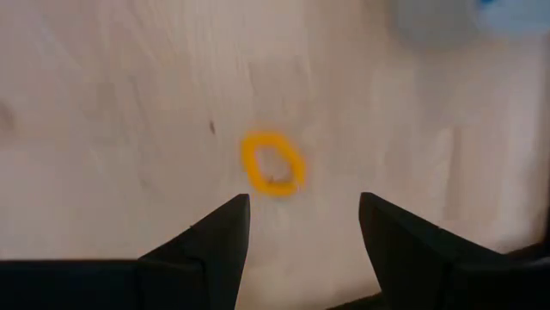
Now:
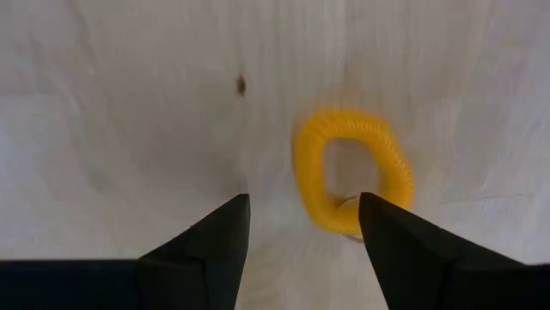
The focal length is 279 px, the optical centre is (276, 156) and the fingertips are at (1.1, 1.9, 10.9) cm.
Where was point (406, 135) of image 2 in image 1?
[295, 143]
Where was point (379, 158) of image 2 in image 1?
[283, 154]
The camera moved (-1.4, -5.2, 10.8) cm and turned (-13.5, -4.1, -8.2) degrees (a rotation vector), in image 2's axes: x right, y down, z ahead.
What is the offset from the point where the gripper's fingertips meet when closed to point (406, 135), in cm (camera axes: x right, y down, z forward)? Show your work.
Same point in image 1: (295, 143)
Lens distortion: small
Corrected for the turn = (295, 143) rotated by (13.5, 4.1, 8.2) degrees = (323, 79)
Disparity in x = 323 - 406 = -83 px
Pixels from centre = 323 - 276 = 47 px
Depth = (focal length * move right - pixels from centre * move ahead) / disparity = (279 * (-1.4) - 47 * 10.8) / (-83) = (-390.6 - 507.6) / (-83) = -898.2 / (-83) = 10.8 cm
Right of the camera = (x - centre x) * depth / focal length = (406 - 276) * 10.8 / 279 = 5.0 cm
Down from the camera = (y - centre y) * depth / focal length = (135 - 156) * 10.8 / 279 = -0.8 cm
From the fingertips = (right, down, depth) - fingertips = (5.0, -0.8, 10.8) - (1.1, 1.9, 10.9) = (3.9, -2.7, -0.1) cm
Would closing now pinch that exact spot? no
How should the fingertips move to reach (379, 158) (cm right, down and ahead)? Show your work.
Same point in image 1: (283, 154)
Lens distortion: small
Corrected for the turn = (283, 154) rotated by (13.5, 4.1, 8.2) degrees = (309, 89)
Disparity in x = 309 - 379 = -70 px
Pixels from centre = 309 - 276 = 33 px
Depth = (focal length * move right - pixels from centre * move ahead) / disparity = (279 * (-1.4) - 33 * 10.8) / (-70) = (-390.6 - 356.4) / (-70) = -747 / (-70) = 10.7 cm
Right of the camera = (x - centre x) * depth / focal length = (379 - 276) * 10.7 / 279 = 4.0 cm
Down from the camera = (y - centre y) * depth / focal length = (158 - 156) * 10.7 / 279 = 0.1 cm
From the fingertips = (right, down, depth) - fingertips = (4.0, 0.1, 10.7) - (1.1, 1.9, 10.9) = (2.9, -1.8, -0.2) cm
Would closing now pinch that exact spot? maybe
